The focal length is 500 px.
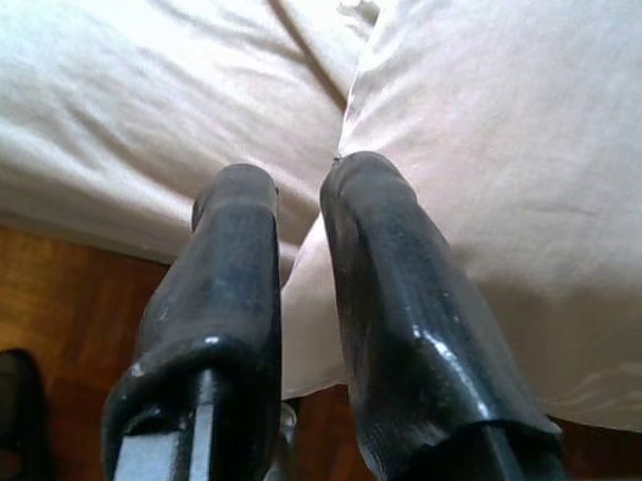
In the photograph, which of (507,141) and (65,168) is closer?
(507,141)

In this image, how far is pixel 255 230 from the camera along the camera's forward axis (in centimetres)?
7.0

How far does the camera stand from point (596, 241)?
0.561 feet

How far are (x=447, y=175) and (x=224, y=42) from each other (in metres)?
0.18

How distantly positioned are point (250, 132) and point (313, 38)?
67 mm

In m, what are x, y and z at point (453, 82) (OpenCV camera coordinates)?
(0.047, -0.056, 0.172)

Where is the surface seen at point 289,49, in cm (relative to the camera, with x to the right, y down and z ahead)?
(-1.9, -11.5, 28.9)

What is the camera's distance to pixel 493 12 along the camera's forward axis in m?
0.16

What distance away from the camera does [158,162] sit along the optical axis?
28.8 cm

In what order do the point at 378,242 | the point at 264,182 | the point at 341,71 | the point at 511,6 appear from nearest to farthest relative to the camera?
the point at 378,242, the point at 264,182, the point at 511,6, the point at 341,71

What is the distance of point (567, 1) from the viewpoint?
0.533 ft

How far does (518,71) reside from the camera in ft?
0.53

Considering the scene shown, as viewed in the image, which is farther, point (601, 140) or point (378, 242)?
point (601, 140)

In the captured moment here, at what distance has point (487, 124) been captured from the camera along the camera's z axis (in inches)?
6.63

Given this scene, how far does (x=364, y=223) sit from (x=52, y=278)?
2.379 feet

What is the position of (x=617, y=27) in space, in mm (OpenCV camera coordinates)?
(98, -70, 163)

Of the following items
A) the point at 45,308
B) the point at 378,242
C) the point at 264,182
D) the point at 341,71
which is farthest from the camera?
the point at 45,308

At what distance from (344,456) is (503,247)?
0.61 metres

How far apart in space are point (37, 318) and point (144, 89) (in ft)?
1.76

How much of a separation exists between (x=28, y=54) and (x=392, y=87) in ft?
0.77

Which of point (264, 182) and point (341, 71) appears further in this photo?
point (341, 71)

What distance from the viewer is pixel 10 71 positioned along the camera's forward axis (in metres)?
0.28

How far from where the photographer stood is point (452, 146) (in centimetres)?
17.5
